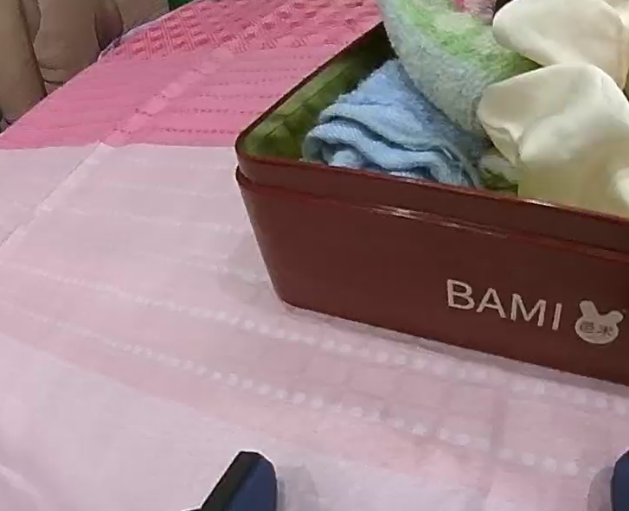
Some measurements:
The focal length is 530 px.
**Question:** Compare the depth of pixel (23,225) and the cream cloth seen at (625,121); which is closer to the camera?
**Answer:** That's the cream cloth seen at (625,121).

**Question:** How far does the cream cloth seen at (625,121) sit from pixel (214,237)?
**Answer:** They're about 147 mm apart.

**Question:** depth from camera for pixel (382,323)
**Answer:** I'd say 147 mm.

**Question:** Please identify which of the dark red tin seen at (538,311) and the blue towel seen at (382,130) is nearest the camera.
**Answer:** The dark red tin is closer to the camera.

